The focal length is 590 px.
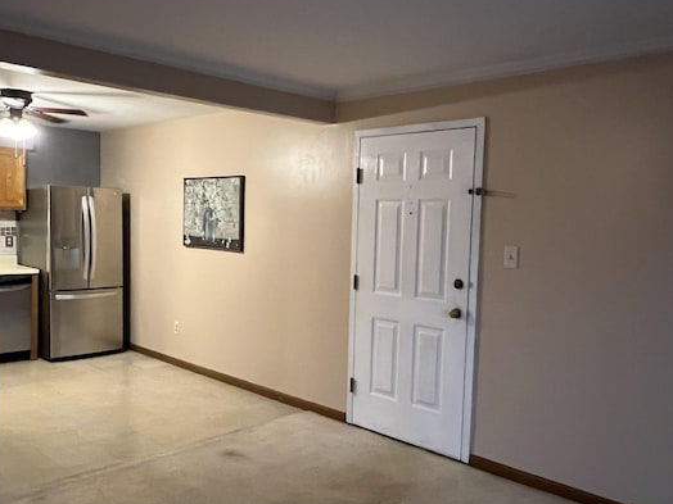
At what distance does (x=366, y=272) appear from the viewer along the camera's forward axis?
3.94 m

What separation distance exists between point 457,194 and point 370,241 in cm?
72

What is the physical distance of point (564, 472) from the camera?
3065 mm

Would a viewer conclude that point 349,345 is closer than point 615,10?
No

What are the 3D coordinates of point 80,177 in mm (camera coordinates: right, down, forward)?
(-2714, -789, 6287)

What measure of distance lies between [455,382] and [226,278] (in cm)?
229

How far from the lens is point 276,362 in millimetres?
4618

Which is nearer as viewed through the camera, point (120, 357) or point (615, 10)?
point (615, 10)

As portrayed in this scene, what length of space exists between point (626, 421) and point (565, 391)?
0.31 m

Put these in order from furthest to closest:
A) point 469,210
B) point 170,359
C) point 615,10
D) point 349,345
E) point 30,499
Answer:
point 170,359, point 349,345, point 469,210, point 30,499, point 615,10

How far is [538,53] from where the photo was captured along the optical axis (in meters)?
2.97

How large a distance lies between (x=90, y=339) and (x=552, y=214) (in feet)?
14.9

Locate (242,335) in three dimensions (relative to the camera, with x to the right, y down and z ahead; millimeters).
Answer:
(-778, 689, 4892)

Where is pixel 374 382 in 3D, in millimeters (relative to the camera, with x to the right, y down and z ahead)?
(252, 869, 3933)

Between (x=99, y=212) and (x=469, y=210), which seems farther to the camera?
(x=99, y=212)

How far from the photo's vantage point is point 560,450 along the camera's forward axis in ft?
10.1

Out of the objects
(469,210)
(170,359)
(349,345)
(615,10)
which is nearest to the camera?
(615,10)

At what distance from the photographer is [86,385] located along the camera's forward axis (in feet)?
16.0

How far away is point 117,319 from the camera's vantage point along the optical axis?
597cm

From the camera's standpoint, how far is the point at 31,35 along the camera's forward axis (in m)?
2.72

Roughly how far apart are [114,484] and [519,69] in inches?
120

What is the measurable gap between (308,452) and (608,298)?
6.28ft

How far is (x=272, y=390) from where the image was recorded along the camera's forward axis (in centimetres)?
465
